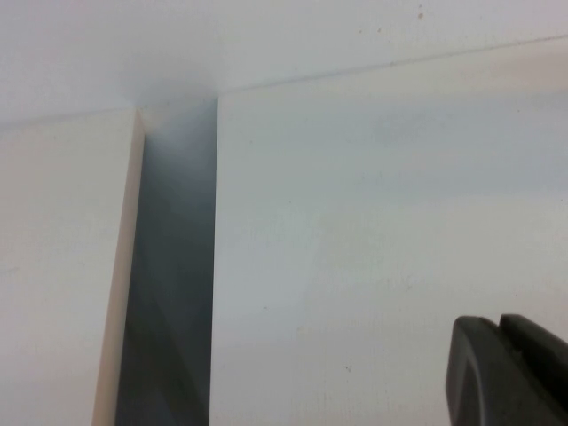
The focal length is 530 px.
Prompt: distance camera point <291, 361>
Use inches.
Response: 12.0 in

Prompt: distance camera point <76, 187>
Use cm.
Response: 50.4 cm

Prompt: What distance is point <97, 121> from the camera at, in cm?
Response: 60.4 cm

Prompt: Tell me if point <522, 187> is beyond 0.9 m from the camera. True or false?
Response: False

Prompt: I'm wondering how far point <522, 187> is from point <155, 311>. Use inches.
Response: 22.9 in

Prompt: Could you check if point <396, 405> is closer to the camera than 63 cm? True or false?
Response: True

